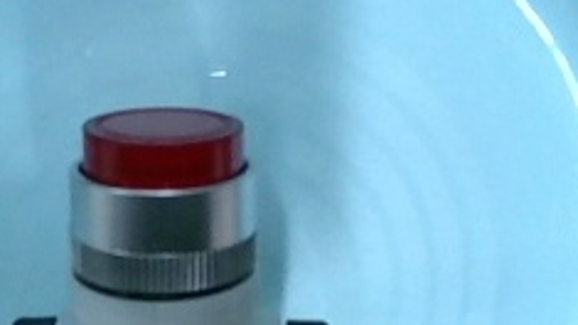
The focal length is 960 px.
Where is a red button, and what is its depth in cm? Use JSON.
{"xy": [148, 146], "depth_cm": 12.8}
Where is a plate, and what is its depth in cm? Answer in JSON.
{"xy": [471, 92], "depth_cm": 16.6}
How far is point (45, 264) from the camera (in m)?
0.166
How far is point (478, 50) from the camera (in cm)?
16.4
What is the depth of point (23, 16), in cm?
15.4
